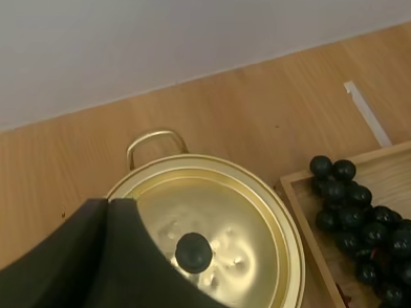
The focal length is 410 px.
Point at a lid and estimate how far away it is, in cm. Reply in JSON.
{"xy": [233, 228], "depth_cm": 32.5}
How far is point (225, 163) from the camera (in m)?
0.349
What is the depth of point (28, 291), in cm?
6.5
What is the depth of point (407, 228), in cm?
33.8
